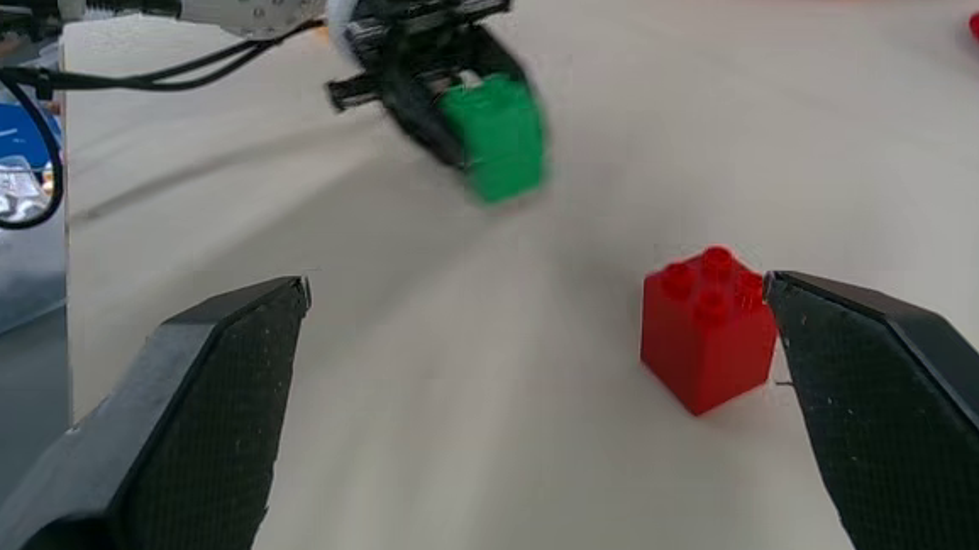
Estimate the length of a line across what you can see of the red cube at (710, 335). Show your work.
True size ~ 4.9 cm
Edges: (674, 261), (740, 395)
Size in the image = sqrt((740 - 674)**2 + (395 - 261)**2) = 149 px
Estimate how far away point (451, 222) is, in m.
0.313
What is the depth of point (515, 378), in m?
0.234
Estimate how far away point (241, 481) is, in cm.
7.6
